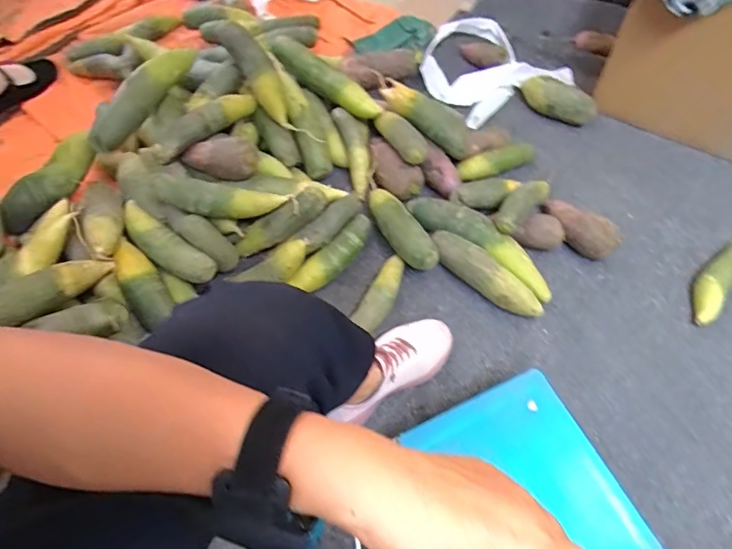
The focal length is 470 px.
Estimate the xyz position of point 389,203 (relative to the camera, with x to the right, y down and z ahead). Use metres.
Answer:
(0.045, -0.130, 0.865)

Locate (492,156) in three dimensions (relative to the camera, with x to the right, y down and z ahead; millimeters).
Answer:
(257, -240, 950)

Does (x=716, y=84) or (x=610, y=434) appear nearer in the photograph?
(x=610, y=434)

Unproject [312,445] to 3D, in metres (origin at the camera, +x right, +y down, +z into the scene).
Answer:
(-0.024, 0.078, 0.217)

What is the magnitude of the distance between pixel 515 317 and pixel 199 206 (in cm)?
54.8

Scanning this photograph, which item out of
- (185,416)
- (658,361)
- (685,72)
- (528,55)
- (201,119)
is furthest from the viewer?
(528,55)

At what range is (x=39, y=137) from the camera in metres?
1.092

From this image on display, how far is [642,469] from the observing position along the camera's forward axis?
0.659 meters

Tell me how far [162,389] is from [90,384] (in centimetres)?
3.3

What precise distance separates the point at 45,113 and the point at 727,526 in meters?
1.548

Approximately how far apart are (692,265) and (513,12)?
0.931m

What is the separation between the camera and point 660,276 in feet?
2.739

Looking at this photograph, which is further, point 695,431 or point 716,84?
point 716,84

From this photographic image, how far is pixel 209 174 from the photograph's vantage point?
32.23 inches

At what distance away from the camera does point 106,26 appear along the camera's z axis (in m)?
1.313

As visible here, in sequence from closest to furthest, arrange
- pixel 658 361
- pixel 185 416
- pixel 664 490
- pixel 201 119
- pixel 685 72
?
1. pixel 185 416
2. pixel 664 490
3. pixel 658 361
4. pixel 201 119
5. pixel 685 72

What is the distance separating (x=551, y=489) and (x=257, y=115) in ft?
2.617

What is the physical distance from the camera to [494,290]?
77.6 cm

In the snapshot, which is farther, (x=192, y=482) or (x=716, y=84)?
(x=716, y=84)

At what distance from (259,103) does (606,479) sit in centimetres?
83.3

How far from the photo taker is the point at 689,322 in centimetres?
78.4

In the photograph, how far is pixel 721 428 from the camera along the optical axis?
687mm

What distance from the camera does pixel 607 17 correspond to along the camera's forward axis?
3.910 ft
